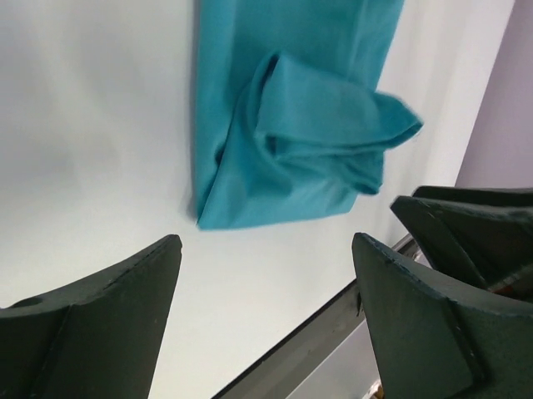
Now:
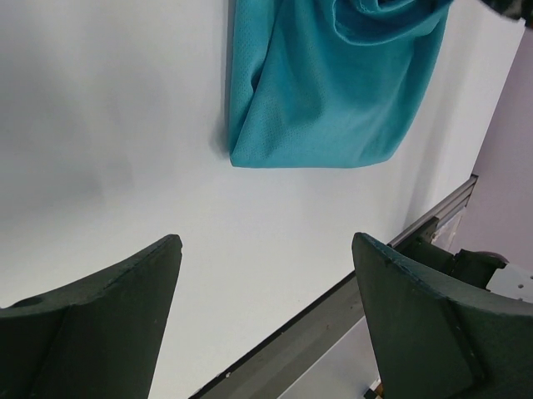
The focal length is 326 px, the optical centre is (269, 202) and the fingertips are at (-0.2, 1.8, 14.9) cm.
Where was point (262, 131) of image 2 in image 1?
[227, 201]
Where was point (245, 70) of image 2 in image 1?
[208, 150]
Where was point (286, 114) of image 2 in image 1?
[247, 188]
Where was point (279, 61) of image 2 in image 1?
[238, 145]
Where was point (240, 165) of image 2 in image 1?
[207, 229]
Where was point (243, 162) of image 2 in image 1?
[210, 226]
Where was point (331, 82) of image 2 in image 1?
[288, 158]
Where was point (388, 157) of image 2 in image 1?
[350, 206]
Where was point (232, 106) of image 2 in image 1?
[198, 181]
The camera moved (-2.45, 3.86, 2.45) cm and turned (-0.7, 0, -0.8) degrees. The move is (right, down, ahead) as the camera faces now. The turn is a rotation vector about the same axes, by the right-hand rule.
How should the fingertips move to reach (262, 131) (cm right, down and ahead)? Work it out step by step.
In image 1: (227, 201)
Lens distortion: small
With the camera's turn undone = (227, 201) rotated by (0.7, 0, 0.8) degrees = (227, 196)
Parallax in y = 196 - 131 = 65 px
Pixels from centre = 196 - 202 = -6 px
Depth = (focal length × move down - pixels from centre × move ahead) / parallax = (326 × 3.86 - (-6) × 2.45) / 65 = (1258.36 - (-14.7)) / 65 = 1273.06 / 65 = 19.6 cm
Right of the camera = (x - centre x) × depth / focal length = (262 - 269) × 19.6 / 326 = -0.4 cm
Down from the camera = (y - centre y) × depth / focal length = (131 - 202) × 19.6 / 326 = -4.3 cm
From the fingertips = (right, down, depth) - fingertips = (-0.4, -4.3, 19.6) - (-0.2, 1.8, 14.9) = (-0.2, -6.1, 4.7) cm
If I closed now, would that point be between the fingertips? no
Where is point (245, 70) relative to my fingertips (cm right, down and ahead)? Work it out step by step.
In image 1: (208, 150)
Lens distortion: small
With the camera's turn undone = (208, 150) rotated by (0.7, 0, 0.8) degrees = (209, 145)
Parallax in y = 145 - 70 = 75 px
Pixels from centre = 145 - 202 = -57 px
Depth = (focal length × move down - pixels from centre × move ahead) / parallax = (326 × 3.86 - (-57) × 2.45) / 75 = (1258.36 - (-139.65)) / 75 = 1398.01 / 75 = 18.6 cm
Right of the camera = (x - centre x) × depth / focal length = (245 - 269) × 18.6 / 326 = -1.4 cm
Down from the camera = (y - centre y) × depth / focal length = (70 - 202) × 18.6 / 326 = -7.5 cm
From the fingertips = (right, down, depth) - fingertips = (-1.4, -7.5, 18.6) - (-0.2, 1.8, 14.9) = (-1.2, -9.3, 3.7) cm
If I closed now, would that point be between the fingertips? no
